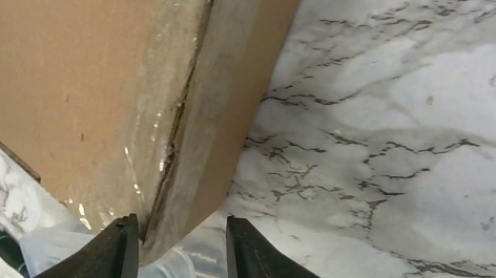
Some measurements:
> What's the distance from the claw tips to the box at (111,46)?
A. 7 cm
B. 12 cm
C. 22 cm
D. 39 cm
A.
